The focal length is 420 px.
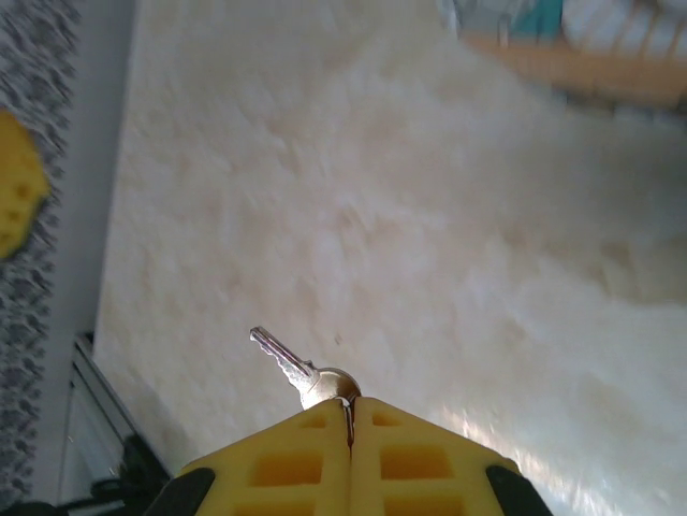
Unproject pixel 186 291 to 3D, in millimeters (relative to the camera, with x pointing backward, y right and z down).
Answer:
(-363, -136, 25)

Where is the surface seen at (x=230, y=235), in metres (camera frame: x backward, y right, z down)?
(-0.318, -0.085, -0.020)

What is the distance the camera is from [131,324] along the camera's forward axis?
0.444m

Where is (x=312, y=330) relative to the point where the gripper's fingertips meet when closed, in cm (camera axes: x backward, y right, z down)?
(-16.1, -1.9, 0.5)

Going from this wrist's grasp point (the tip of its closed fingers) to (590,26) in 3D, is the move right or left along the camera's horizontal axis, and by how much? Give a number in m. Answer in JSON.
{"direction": "right", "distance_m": 0.053}

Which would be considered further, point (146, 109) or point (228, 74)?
point (146, 109)

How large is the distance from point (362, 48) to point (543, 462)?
8.58 inches

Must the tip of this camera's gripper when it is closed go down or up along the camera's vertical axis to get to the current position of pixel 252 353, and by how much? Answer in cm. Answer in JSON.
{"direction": "down", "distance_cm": 2.8}

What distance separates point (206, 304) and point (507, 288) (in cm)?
24.3

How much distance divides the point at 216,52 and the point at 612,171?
305mm

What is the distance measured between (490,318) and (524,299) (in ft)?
0.056

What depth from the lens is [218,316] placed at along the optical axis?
0.327 m

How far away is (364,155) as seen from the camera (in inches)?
9.03

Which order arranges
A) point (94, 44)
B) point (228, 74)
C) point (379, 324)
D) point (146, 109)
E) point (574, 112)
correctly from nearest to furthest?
point (574, 112) → point (379, 324) → point (228, 74) → point (146, 109) → point (94, 44)

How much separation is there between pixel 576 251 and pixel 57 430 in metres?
0.697

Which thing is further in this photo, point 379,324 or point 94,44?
point 94,44

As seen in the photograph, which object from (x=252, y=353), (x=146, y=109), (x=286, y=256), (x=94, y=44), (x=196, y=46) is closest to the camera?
(x=286, y=256)

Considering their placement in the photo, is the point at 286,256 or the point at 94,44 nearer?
the point at 286,256

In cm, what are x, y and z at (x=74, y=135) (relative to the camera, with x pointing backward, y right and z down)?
(-50.4, -32.5, -15.3)

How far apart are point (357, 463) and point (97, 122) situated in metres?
0.582

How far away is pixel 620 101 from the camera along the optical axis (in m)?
0.134

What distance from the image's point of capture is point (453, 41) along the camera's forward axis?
193 mm

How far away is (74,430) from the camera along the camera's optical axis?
22.35 inches

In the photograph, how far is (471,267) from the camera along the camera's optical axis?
186 mm

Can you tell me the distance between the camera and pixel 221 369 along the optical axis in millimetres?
322

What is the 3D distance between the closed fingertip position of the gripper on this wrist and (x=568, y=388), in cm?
10.7

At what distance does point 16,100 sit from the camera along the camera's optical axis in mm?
461
